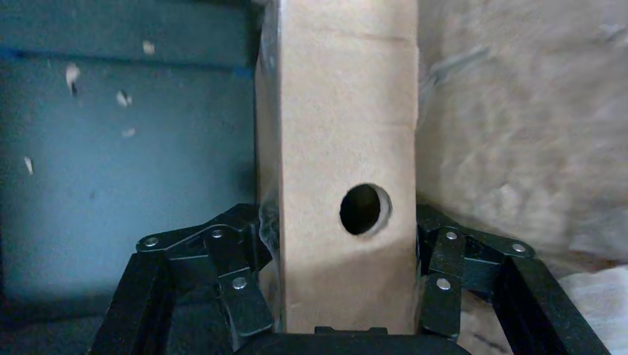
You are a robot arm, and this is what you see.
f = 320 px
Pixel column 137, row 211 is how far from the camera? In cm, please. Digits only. 20.8
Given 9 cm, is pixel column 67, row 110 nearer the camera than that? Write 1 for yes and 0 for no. 0
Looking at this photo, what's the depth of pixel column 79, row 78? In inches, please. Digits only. 7.6
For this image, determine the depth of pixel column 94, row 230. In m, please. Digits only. 0.203
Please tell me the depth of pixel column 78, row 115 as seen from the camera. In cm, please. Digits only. 19.4
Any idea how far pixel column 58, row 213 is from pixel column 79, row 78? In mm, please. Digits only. 83
